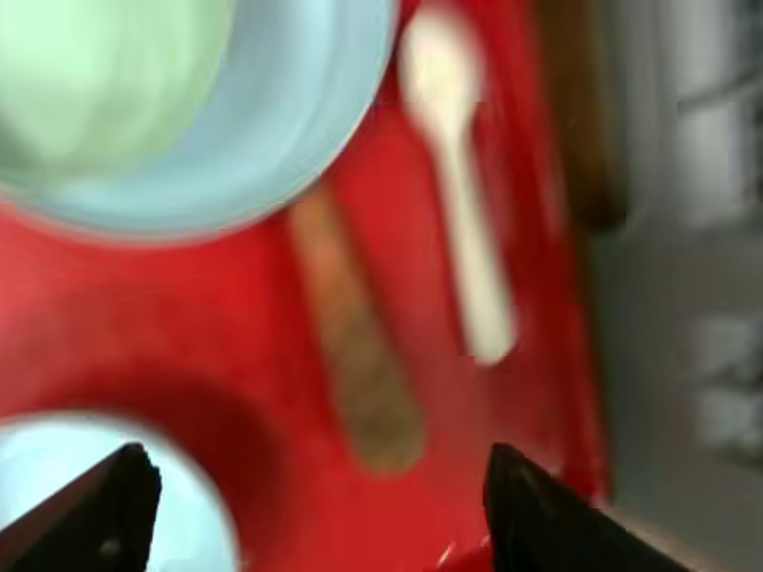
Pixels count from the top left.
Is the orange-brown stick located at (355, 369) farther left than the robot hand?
No.

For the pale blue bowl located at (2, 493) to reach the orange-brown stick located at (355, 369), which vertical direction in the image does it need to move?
Up.

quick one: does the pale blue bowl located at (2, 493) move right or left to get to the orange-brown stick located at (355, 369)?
Right.

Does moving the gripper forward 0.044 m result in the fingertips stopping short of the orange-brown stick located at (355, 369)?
Yes.

